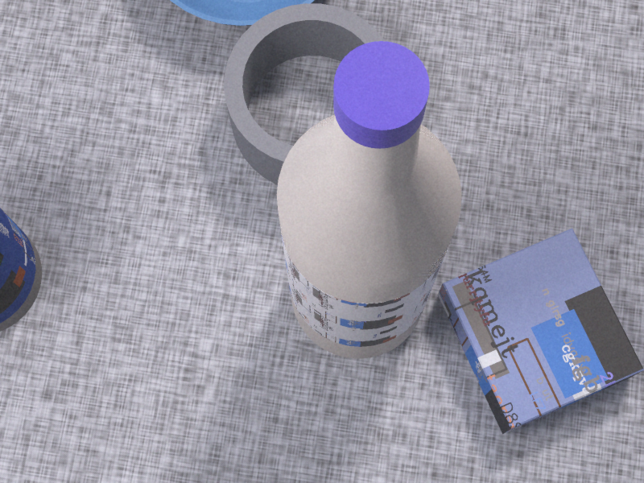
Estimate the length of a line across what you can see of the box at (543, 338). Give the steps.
True size ≈ 8.6 cm
Endpoints: (505, 256), (573, 402)
Size in pixels = √((573 − 505)² + (402 − 256)²) = 161 px
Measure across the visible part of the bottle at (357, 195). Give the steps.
True size ≈ 7.4 cm
Endpoints: (283, 166), (453, 233)
Size in pixels = √((453 − 283)² + (233 − 166)²) = 183 px
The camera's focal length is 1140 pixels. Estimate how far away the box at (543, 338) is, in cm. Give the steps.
Depth = focal length × true size / size in pixels = 1140 × 8.6 / 161 = 60.9 cm
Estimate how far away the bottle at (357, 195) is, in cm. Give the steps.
Depth = focal length × true size / size in pixels = 1140 × 7.4 / 183 = 46.1 cm
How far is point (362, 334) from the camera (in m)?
0.564
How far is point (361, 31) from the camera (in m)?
0.637
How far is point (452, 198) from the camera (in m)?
0.456
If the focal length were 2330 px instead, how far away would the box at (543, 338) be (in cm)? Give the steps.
Depth = focal length × true size / size in pixels = 2330 × 8.6 / 161 = 124.5 cm
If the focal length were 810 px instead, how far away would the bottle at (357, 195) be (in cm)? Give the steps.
Depth = focal length × true size / size in pixels = 810 × 7.4 / 183 = 32.8 cm
